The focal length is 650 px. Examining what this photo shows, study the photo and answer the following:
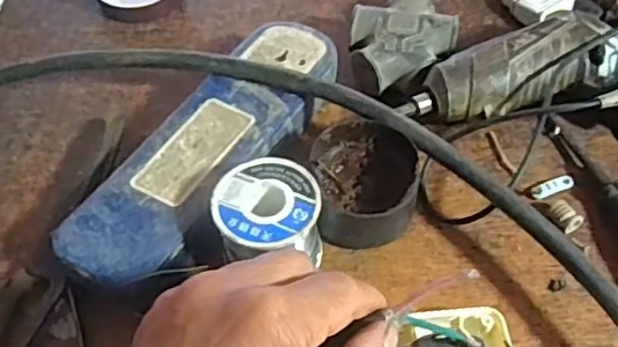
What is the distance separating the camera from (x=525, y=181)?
373 mm

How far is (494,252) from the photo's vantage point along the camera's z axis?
0.35 metres

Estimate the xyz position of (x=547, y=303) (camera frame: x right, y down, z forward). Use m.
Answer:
(0.120, 0.065, 0.328)

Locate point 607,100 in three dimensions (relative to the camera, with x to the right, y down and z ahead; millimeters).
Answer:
(155, -38, 340)

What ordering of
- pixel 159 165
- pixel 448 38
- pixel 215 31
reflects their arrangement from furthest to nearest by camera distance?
pixel 215 31 > pixel 448 38 > pixel 159 165

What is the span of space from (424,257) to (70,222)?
18.4 centimetres

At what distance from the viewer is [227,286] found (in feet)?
0.77

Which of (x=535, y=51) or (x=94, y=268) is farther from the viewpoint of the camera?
(x=535, y=51)

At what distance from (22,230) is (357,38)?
0.762 ft

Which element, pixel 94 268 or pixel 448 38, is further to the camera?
pixel 448 38

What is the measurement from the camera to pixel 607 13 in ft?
1.45

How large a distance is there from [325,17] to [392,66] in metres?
0.10

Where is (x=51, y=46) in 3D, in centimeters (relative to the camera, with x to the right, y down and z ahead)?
(-18.2, -8.9, 46.1)

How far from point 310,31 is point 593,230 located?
7.98 inches

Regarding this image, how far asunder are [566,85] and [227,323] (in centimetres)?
26.6

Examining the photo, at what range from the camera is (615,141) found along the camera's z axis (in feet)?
1.28

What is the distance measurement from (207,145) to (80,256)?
0.09 m

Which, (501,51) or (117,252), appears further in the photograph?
(501,51)

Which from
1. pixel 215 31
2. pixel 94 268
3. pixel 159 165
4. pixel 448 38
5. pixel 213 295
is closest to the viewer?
pixel 213 295

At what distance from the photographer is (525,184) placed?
1.223 ft

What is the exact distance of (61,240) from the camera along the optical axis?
32.4 cm

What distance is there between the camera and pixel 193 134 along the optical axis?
0.36m

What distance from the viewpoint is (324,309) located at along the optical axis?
23.7 cm
